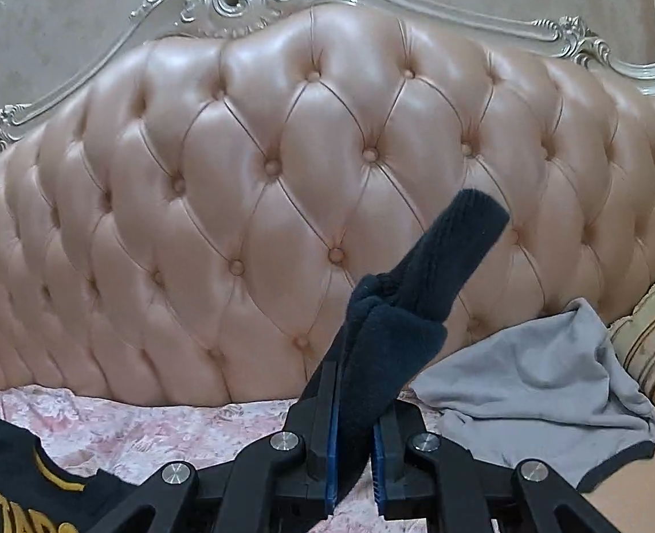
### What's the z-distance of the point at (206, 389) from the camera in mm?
533

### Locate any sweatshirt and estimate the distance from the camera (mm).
(402, 321), 90 mm

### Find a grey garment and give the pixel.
(540, 395)

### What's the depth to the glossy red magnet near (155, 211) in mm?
Not in frame

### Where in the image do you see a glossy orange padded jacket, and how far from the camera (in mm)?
Not in view

